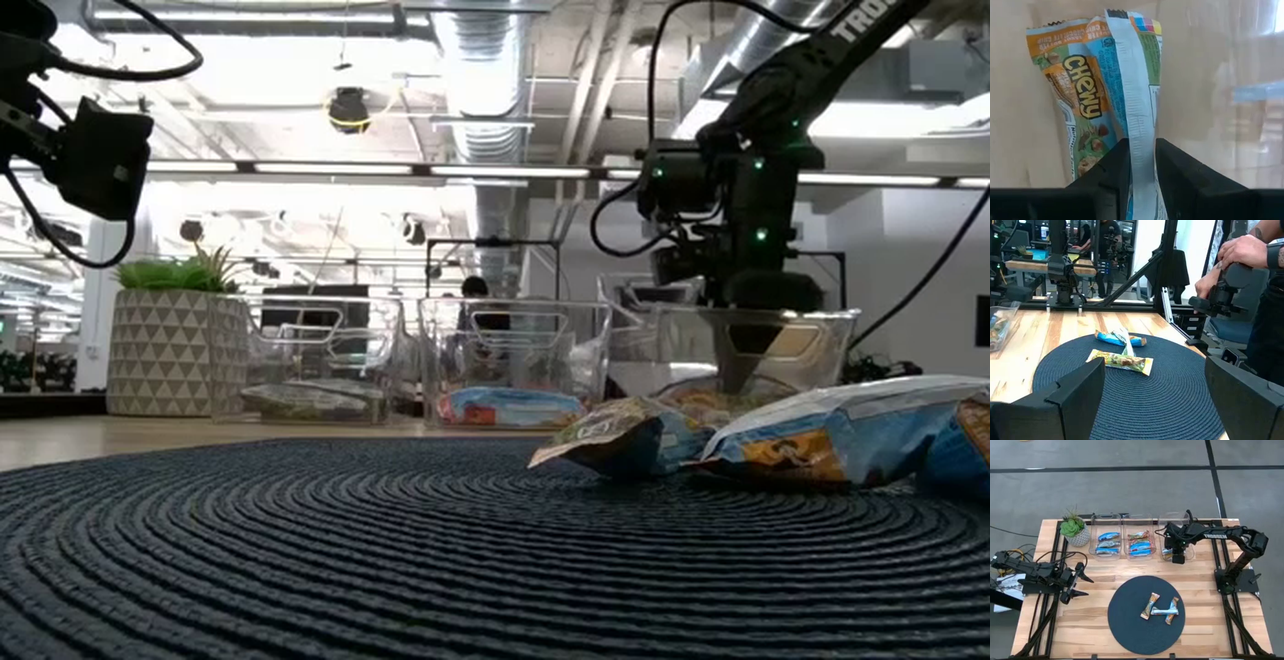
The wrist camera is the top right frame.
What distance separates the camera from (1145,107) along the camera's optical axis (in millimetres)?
100

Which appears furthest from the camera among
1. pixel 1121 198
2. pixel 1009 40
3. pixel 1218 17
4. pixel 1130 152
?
pixel 1218 17

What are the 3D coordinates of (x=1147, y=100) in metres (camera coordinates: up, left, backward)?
(0.004, -0.005, -0.100)

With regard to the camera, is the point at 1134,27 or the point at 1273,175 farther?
the point at 1273,175

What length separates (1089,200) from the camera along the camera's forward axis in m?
0.035

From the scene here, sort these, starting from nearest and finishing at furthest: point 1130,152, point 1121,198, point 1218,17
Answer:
point 1121,198
point 1130,152
point 1218,17

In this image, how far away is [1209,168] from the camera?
7.4cm

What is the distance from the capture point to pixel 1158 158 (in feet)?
0.319

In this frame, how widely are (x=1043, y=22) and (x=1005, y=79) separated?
4.4 centimetres

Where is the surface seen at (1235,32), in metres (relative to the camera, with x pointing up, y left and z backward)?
(0.055, -0.070, -0.151)

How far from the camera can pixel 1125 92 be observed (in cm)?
9.8

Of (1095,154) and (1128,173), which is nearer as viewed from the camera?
(1128,173)

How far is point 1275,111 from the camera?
0.553ft

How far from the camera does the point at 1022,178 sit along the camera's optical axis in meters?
0.141

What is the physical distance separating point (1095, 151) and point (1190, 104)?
80 mm

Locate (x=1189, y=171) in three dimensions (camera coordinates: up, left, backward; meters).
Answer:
(-0.021, -0.017, -0.070)

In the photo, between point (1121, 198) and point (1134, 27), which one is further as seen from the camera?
point (1134, 27)

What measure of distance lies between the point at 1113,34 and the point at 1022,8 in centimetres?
6.9

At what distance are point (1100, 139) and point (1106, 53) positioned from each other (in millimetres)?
46

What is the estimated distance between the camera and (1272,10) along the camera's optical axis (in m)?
0.153

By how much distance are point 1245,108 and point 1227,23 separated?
0.065 m

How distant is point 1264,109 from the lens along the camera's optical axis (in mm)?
166

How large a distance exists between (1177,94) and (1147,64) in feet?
0.183
